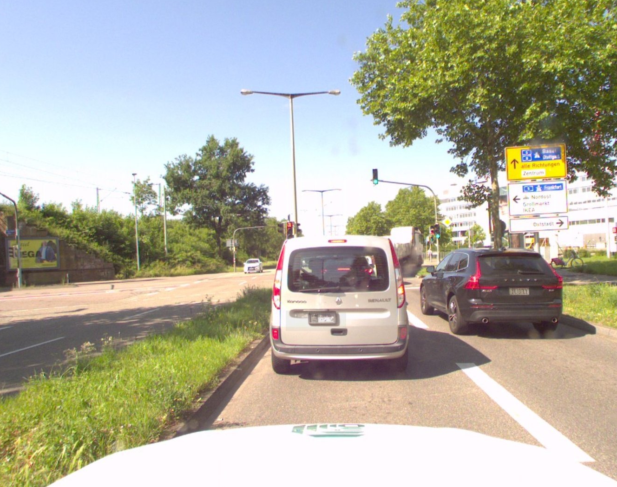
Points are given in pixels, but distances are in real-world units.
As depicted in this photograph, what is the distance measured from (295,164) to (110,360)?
1976 centimetres

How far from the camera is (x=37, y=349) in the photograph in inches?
344

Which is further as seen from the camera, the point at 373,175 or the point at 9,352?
the point at 373,175

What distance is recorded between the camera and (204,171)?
72.8 meters

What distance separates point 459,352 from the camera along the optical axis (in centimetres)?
685

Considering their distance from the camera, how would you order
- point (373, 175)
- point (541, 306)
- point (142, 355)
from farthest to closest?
point (373, 175) → point (541, 306) → point (142, 355)

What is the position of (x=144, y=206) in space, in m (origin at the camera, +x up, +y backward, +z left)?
(4.48, -56.99, 20.36)

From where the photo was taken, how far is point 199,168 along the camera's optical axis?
72.3 metres

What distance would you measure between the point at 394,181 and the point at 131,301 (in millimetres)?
14595

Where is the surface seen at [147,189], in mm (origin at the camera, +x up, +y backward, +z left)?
(6716, -57256, 20038)

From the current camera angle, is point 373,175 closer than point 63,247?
Yes

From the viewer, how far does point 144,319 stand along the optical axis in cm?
1280

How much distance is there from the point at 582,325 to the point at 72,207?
49.9 m

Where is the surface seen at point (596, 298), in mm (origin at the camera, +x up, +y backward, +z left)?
(-1470, -11887, -7777)

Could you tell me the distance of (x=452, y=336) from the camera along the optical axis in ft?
26.2

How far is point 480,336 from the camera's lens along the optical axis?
26.6 ft

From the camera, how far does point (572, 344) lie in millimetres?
7226

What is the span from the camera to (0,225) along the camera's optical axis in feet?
128

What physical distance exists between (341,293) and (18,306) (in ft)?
68.0

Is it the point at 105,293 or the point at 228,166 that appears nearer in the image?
the point at 105,293

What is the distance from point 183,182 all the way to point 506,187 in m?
62.9

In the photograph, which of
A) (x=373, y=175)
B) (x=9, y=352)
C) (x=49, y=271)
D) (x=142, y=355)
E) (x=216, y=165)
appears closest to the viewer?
(x=142, y=355)

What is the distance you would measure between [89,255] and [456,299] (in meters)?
41.0
